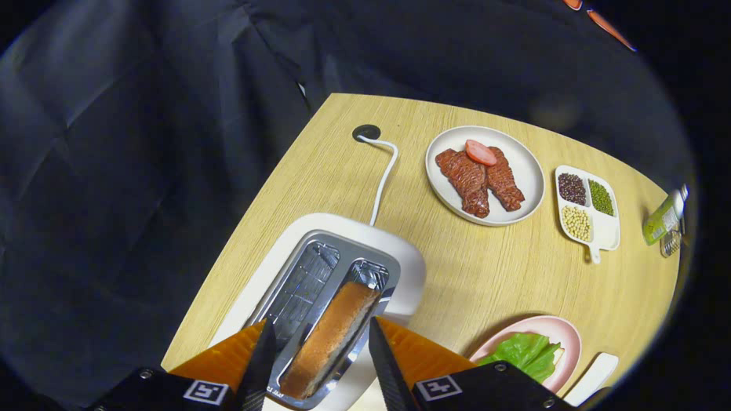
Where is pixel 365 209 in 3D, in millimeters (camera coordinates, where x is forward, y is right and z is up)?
(415, 0, -6)

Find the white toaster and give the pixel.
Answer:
(329, 293)

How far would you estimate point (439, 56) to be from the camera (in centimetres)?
53.8

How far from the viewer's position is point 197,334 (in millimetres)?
319

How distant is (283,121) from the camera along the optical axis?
2.790 feet

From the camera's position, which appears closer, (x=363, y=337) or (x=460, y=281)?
(x=363, y=337)

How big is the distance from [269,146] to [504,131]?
764 millimetres

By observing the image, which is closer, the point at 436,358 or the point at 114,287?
the point at 436,358

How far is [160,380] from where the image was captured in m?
0.05

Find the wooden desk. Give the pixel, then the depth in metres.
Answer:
[486,278], 0.321 metres

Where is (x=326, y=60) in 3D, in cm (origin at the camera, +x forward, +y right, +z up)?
(74.3, -10.7, 56.8)

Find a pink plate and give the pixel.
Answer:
(566,340)

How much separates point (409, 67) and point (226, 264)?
714 mm

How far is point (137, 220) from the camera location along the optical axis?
1.620 ft

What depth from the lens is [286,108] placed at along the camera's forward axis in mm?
820

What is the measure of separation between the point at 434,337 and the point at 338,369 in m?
0.20

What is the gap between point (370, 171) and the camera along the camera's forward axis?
458 mm

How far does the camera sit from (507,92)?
1.706 ft

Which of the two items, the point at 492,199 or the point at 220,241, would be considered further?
the point at 220,241

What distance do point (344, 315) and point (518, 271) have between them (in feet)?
1.02
